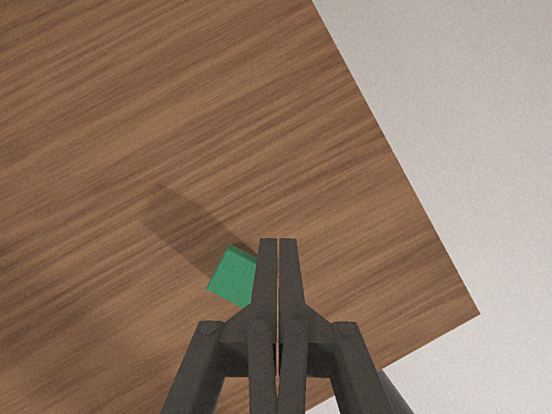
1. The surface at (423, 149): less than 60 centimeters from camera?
nope
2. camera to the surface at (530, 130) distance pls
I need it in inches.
The surface at (530, 130) is at a depth of 48.9 inches.
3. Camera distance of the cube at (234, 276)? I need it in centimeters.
The cube at (234, 276) sits 35.4 centimeters from the camera.
